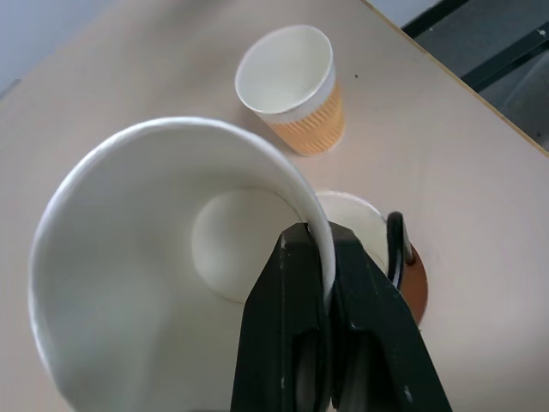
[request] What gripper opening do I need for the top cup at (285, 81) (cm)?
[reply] ~6.9 cm.
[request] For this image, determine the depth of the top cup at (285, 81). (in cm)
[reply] ~25.4 cm.
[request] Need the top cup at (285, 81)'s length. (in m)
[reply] ~0.097 m.
